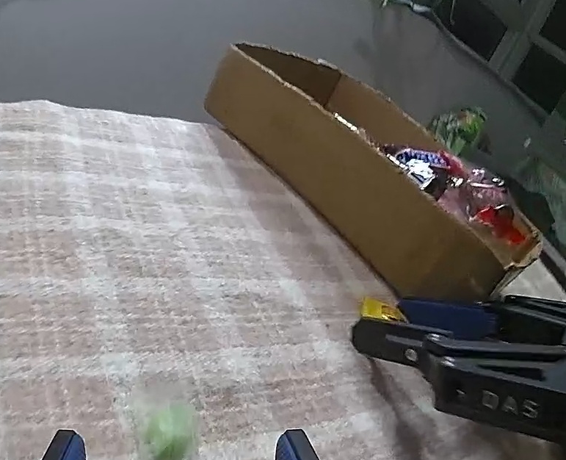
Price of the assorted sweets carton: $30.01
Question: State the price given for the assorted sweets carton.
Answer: The assorted sweets carton is priced at $30.01.

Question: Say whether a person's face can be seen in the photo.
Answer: No, no face is visible.

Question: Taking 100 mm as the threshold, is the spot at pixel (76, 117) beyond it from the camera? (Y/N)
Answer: Y

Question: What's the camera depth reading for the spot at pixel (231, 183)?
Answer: Approx. 276 mm

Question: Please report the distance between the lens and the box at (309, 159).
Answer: Approx. 288 mm

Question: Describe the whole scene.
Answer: An open cardboard box holding shiny wrapped items sits on a surface covered with a pale pinkish-beige and white plaid cloth. A black gripper-like arm reaches in from the right near a small yellow item, and a blurry green object lies near the bottom edge. Behind is a plain grey wall, with dark window-like panes at the upper right.

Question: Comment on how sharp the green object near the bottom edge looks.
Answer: It is blurry, with soft, smeared edges.

